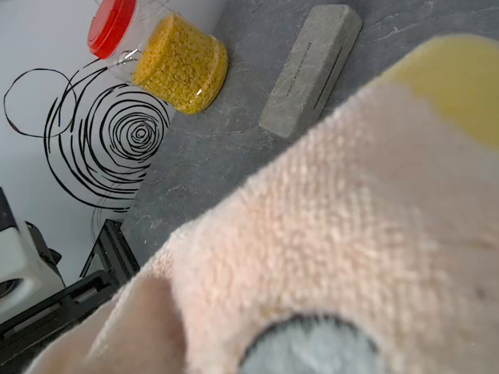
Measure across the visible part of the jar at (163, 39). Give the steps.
Actual span ≈ 12.1 cm
Edge pixels: (139, 86), (177, 13)
Apparent span = sqrt((177 - 139)^2 + (86 - 13)^2) = 82 px
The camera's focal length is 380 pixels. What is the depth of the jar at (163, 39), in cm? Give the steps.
Depth = focal length * actual span / apparent span = 380 * 12.1 / 82 = 56.1 cm
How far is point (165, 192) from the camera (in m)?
0.666
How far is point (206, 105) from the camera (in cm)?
64.7
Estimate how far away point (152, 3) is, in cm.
56.9
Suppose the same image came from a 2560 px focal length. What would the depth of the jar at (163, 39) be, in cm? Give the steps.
Depth = focal length * actual span / apparent span = 2560 * 12.1 / 82 = 377.8 cm
